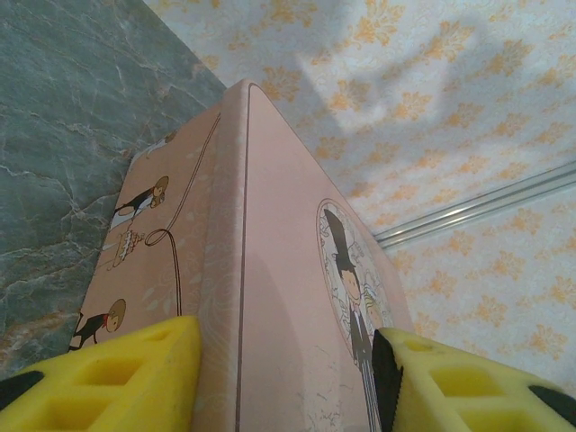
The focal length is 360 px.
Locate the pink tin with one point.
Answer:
(278,271)

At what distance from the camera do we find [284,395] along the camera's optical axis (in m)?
0.099

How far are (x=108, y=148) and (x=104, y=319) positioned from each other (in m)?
0.103

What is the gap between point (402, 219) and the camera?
0.761 m

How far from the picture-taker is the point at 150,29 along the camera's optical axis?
280mm

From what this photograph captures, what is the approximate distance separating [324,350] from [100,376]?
8.2cm

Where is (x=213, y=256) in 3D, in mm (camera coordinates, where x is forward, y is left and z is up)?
(108, 21, -12)

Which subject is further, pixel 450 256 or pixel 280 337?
pixel 450 256

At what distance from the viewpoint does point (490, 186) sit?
69.6cm

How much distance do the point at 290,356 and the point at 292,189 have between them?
0.079 m

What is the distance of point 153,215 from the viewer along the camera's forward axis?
0.498 ft

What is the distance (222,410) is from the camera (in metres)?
0.079

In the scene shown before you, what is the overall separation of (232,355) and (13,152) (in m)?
0.134

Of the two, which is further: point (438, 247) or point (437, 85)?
point (438, 247)

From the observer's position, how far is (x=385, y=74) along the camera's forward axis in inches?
16.83

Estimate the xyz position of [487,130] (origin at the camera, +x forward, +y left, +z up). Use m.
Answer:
(0.548, -0.318, 0.134)

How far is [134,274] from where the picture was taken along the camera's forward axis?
5.35 inches

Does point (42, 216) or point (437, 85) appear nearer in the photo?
point (42, 216)
